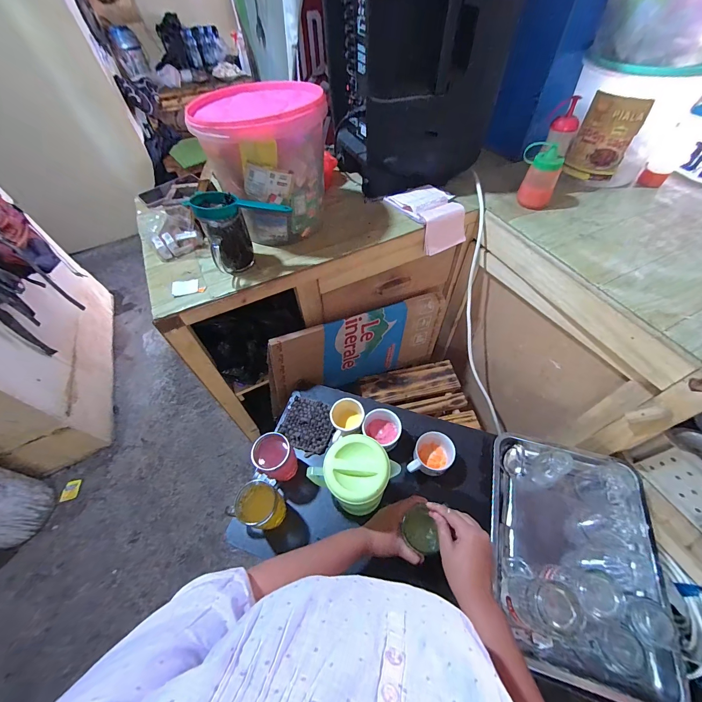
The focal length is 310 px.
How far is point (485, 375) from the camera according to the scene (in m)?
1.022

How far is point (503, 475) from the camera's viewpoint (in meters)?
0.672

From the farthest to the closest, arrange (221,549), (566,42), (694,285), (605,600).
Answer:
(221,549), (566,42), (694,285), (605,600)

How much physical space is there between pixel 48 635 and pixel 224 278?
1683mm

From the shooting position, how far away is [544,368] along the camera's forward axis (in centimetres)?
81.2

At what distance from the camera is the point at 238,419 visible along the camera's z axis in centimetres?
95.5

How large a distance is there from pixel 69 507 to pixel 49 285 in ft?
3.312

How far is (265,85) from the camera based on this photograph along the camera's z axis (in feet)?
2.038

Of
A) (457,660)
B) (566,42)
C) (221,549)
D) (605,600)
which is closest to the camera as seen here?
(457,660)

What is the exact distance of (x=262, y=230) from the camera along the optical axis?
68.3cm

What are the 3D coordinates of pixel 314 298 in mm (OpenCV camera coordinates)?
(-88, -126, 744)

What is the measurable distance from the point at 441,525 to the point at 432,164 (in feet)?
2.478

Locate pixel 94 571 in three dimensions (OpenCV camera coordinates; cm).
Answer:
(-107.3, 92.3, 129.1)

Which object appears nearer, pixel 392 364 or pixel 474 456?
pixel 474 456

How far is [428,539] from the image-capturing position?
0.542 metres

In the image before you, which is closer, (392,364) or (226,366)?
(226,366)

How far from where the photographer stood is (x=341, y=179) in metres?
0.914

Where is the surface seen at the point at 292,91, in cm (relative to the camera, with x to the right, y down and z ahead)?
(-11.5, -50.9, 60.5)

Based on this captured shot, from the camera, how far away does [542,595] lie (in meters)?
0.475

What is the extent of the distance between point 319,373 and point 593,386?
65.9 cm

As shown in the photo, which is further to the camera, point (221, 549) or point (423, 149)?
point (221, 549)

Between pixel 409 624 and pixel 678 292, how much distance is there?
2.430 ft

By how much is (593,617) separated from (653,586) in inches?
7.32
